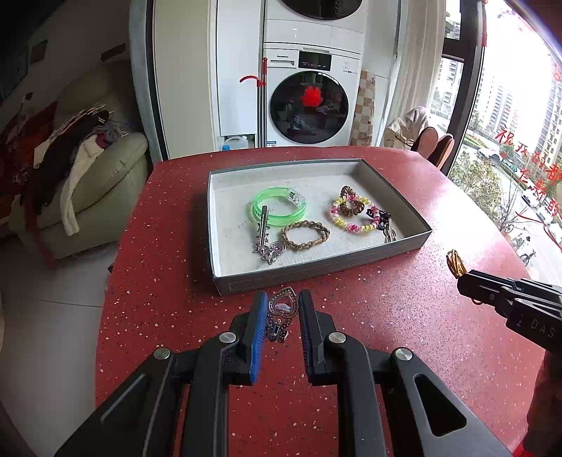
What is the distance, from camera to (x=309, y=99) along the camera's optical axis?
1091mm

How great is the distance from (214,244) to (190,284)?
5.4 centimetres

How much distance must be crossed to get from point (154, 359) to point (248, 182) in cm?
33.0

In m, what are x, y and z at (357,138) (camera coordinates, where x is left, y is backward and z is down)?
(-0.534, -1.370, -0.729)

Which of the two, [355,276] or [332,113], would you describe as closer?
[355,276]

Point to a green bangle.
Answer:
[280, 207]

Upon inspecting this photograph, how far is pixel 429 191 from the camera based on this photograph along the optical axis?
1.309 ft

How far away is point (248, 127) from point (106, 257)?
1.130 meters

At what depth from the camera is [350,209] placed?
11.96 inches

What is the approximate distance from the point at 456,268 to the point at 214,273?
22.2 centimetres

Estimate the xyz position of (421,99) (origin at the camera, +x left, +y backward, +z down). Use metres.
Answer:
(-0.815, -0.879, -0.831)

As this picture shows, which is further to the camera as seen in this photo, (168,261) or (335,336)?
(168,261)

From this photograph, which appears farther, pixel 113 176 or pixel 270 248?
pixel 113 176

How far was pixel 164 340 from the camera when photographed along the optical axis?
179mm

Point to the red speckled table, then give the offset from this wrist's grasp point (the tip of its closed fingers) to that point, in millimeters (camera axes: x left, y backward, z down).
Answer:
(404, 316), offset (-136, -75, 51)

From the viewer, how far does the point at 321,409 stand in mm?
144

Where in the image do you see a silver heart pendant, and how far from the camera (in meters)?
(283, 308), 0.127 meters

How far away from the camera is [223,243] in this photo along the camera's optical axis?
267mm

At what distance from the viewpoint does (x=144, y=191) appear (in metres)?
0.355

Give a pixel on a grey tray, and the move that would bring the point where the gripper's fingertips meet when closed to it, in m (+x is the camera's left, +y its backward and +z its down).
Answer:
(316,269), offset (-0.035, -0.095, -0.004)

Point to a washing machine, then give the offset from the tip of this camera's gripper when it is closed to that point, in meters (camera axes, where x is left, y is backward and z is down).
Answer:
(309, 105), offset (-0.158, -0.988, -0.848)

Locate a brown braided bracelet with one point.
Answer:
(306, 235)

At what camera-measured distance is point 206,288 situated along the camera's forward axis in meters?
0.225
